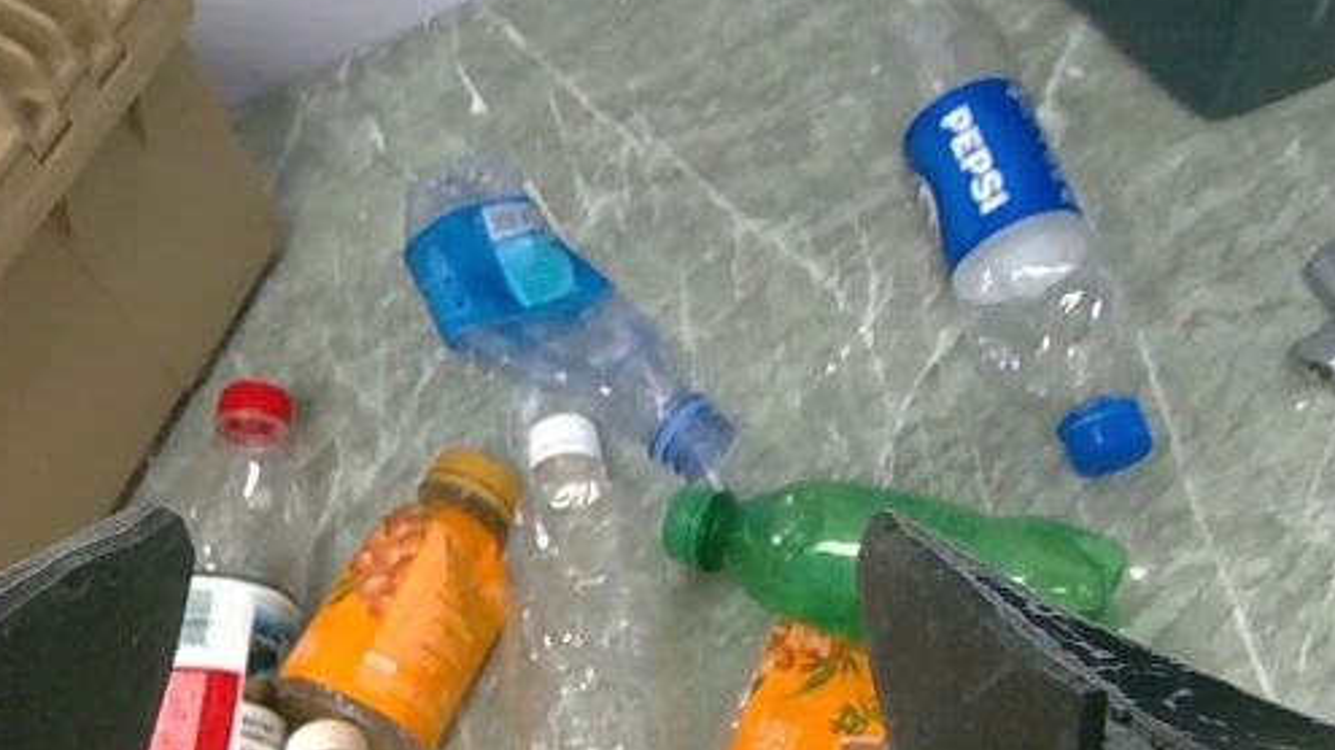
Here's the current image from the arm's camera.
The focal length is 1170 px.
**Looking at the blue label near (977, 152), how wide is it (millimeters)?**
Close to 50 millimeters.

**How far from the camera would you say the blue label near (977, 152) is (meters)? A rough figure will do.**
Maybe 0.48 meters.

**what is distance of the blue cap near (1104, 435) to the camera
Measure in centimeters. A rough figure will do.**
About 42 centimeters from the camera.

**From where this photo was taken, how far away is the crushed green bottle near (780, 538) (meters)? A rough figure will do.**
The depth is 0.41 meters.

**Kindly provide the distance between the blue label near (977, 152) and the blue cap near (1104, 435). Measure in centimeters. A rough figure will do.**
13 centimeters or so.

